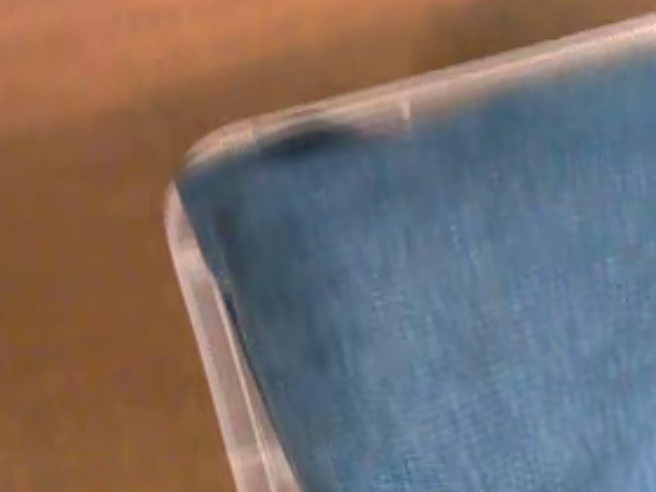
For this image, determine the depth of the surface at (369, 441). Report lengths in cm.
20.7 cm or so.

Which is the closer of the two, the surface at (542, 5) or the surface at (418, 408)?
The surface at (418, 408) is the nearer one.

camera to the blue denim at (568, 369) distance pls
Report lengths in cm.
Depth: 22.0 cm.

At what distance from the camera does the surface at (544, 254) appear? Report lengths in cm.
Looks like 22.5 cm.

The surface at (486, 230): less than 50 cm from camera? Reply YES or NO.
YES

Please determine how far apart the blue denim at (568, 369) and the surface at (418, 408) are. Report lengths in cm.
The distance is about 4.5 cm.

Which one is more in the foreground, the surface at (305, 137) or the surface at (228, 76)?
It's the surface at (305, 137).

